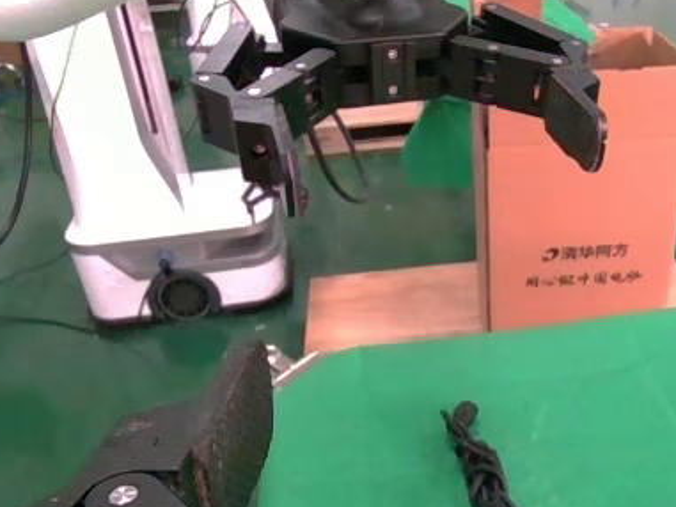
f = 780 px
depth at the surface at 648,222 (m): 1.55
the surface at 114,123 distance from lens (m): 2.21
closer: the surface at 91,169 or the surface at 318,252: surface at 91,169
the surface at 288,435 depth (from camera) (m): 0.85
